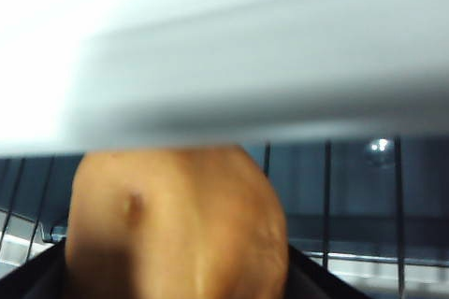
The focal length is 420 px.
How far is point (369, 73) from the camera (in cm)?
5.5
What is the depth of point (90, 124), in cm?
7.0
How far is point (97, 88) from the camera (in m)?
0.067
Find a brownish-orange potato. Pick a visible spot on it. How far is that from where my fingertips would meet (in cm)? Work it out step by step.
Where the fingertips would meet: at (176, 247), depth ≈ 13.4 cm
Brownish-orange potato: at (176, 250), depth ≈ 9.0 cm
Ahead = object depth − fingertip depth = 9.0 − 13.4 = -4.4 cm
Right of the fingertips ≈ 0.0 cm
Down from the fingertips ≈ -0.8 cm
Total distance = √(ahead² + right² + down²) = √((-4.4)² + 0.0² + (-0.8)²) = 4.5 cm
